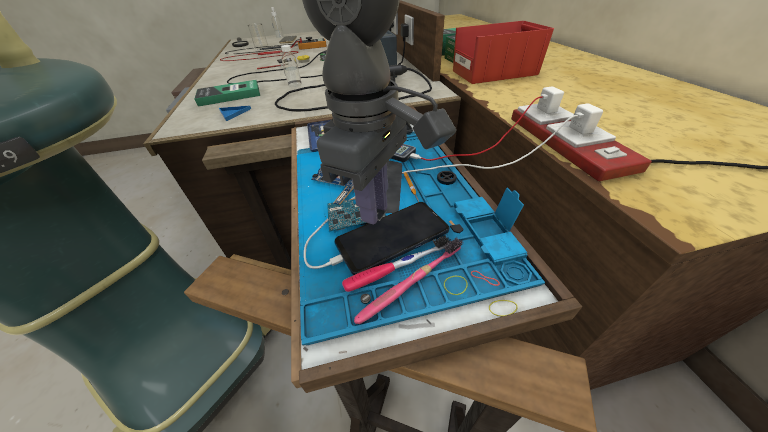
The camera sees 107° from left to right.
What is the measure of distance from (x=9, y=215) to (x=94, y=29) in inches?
84.46

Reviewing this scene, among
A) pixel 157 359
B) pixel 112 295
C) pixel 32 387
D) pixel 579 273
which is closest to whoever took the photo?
pixel 579 273

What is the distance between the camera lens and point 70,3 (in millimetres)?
1687

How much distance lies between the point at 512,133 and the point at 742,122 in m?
0.474

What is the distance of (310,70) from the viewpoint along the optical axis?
3.627 ft

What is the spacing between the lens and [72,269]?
546 millimetres

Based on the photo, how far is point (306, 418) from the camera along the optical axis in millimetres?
870

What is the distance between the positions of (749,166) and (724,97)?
1.237 feet

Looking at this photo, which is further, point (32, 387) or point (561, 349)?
point (32, 387)

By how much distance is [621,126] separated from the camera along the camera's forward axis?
0.617 meters

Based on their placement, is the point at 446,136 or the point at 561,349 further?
the point at 561,349

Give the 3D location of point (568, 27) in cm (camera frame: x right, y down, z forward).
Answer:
(72.7, -74.3, 112.0)

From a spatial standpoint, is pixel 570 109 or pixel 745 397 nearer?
pixel 570 109

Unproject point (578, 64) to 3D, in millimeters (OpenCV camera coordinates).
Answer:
(650, -507, 950)

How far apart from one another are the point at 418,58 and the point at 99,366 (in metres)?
1.233

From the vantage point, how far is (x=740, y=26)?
0.677 metres

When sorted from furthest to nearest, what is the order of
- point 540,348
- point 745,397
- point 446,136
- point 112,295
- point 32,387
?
1. point 32,387
2. point 745,397
3. point 112,295
4. point 540,348
5. point 446,136

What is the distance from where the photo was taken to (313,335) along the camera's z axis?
0.316m

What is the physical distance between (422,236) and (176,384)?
0.731 m

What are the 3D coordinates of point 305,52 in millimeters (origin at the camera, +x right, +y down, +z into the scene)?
(-368, -766, 1331)

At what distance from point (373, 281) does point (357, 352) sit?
0.084m

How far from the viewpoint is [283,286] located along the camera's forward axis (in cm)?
39.5

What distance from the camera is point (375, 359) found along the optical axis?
0.950 feet
